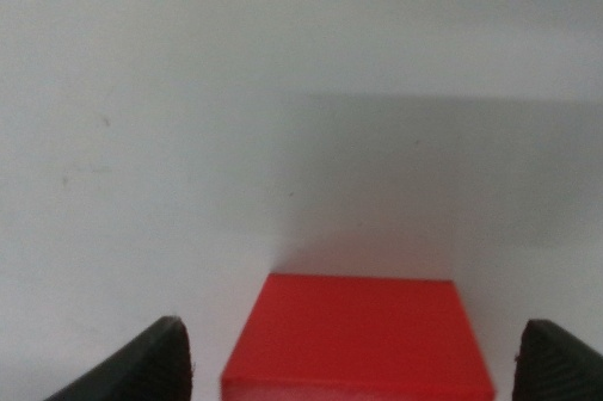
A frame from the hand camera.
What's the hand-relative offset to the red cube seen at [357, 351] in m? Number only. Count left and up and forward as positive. -0.001, 0.001, 0.001
